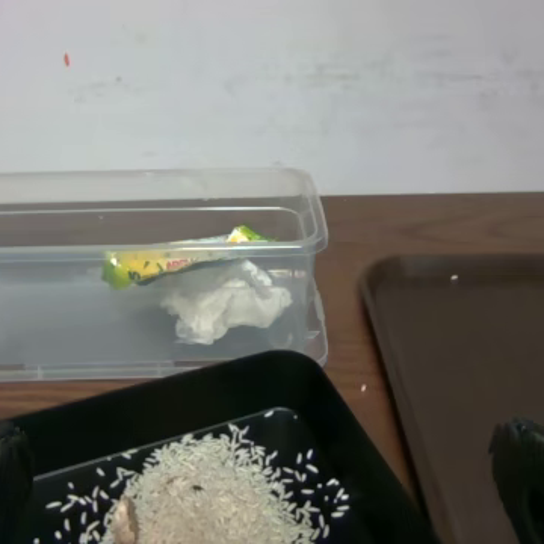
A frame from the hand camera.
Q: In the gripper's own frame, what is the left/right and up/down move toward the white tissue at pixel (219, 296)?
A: left by 27 mm; down by 91 mm
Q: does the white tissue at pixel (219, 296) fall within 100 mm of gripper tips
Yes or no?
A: no
